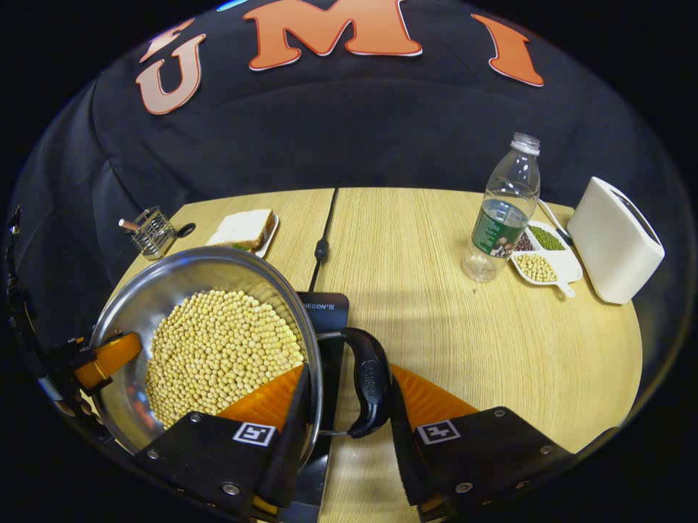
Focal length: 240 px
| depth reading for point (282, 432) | 6.6 cm |
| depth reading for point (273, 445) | 5.5 cm |
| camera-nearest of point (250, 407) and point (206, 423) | point (206, 423) |
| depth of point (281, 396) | 9.4 cm |
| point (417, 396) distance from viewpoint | 9.4 cm |
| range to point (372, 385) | 10.7 cm |
